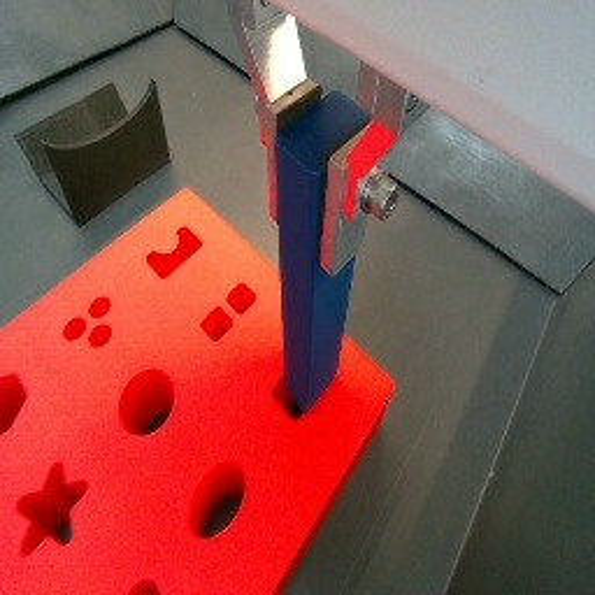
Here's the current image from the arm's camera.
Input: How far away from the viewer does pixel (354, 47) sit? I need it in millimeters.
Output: 80
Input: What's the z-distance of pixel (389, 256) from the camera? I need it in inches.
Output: 14.7
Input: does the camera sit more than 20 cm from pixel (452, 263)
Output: yes
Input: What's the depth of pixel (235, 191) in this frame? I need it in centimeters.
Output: 41.3
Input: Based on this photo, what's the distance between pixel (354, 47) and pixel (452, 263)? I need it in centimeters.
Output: 33.0
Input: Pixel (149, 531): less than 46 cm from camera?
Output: yes
